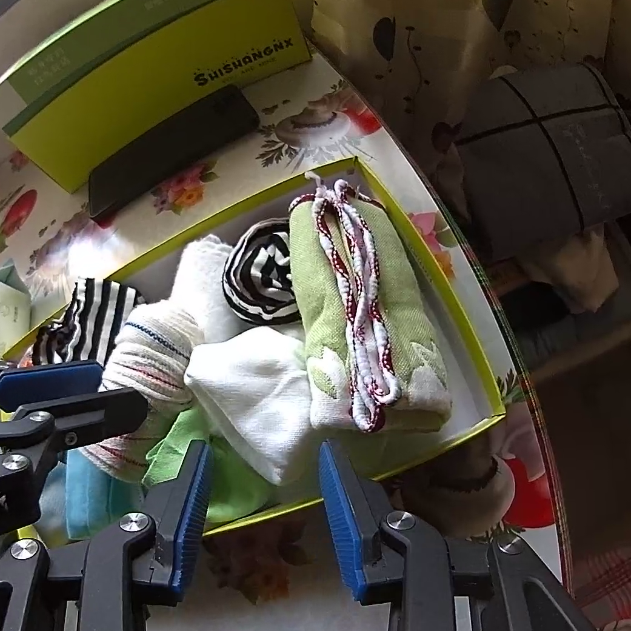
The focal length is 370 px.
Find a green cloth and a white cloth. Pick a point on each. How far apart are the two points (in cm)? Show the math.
Green cloth: pixel (238, 493), depth ≈ 15.6 cm
White cloth: pixel (251, 389), depth ≈ 14.1 cm
Gap in the image plane ≈ 4.8 cm
Depth gap = 15.6 − 14.1 = 1.5 cm
Total distance = √(gap in the image plane² + depth gap²) = √(4.8² + 1.5²) = 5.0 cm
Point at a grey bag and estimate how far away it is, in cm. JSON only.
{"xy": [551, 156], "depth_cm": 30.8}
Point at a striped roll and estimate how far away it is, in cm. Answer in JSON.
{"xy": [258, 290], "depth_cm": 17.4}
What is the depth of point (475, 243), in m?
0.40
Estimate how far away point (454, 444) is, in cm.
12.9
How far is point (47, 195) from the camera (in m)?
0.34
